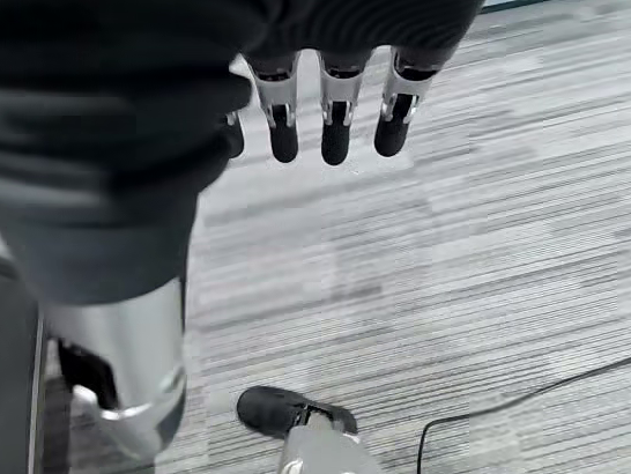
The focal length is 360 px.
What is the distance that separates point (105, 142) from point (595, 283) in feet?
2.441

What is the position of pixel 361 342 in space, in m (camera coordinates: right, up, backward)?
(0.074, -0.173, -0.594)

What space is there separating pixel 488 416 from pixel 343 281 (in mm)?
294

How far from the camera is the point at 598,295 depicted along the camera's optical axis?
0.606 meters

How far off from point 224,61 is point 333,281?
581 millimetres

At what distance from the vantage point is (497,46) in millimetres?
811

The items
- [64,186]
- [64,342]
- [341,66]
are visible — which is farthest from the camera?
[341,66]

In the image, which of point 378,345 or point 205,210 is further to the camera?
point 205,210

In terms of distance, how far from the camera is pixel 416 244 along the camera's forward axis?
653 mm

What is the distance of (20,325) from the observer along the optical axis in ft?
1.221

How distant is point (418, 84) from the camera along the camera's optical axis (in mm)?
135

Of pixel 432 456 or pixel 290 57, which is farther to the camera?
pixel 432 456

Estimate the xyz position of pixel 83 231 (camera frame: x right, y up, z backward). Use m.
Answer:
(-0.051, 0.001, -0.079)

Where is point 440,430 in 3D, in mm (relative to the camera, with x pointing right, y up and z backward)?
(185, -287, -542)

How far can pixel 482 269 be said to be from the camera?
63.1 cm

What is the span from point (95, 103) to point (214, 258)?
2.020 feet

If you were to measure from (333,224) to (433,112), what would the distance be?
0.320 m

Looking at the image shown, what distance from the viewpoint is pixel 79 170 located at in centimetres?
7.0

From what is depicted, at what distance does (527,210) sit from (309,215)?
15.39 inches

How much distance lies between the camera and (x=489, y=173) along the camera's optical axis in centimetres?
69.8

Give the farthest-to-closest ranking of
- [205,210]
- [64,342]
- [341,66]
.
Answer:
[205,210] → [341,66] → [64,342]

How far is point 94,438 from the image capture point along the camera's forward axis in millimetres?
560
